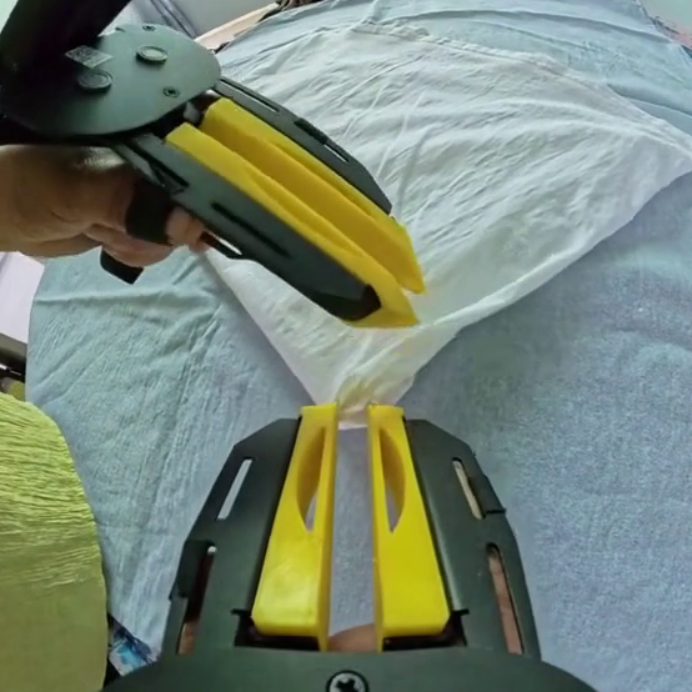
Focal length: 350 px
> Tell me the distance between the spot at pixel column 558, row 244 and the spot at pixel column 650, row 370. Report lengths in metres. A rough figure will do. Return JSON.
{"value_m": 0.10}
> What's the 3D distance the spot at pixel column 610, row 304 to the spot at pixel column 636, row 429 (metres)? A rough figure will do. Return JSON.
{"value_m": 0.08}
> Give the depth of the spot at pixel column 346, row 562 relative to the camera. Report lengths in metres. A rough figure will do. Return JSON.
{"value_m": 0.19}
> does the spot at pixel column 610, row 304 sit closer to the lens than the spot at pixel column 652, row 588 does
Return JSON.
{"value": false}
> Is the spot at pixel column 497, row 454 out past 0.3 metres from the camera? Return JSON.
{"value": false}
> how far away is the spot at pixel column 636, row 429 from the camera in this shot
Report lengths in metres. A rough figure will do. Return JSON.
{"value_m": 0.16}
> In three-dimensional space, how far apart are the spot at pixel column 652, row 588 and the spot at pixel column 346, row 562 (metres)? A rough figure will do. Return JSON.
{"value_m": 0.19}
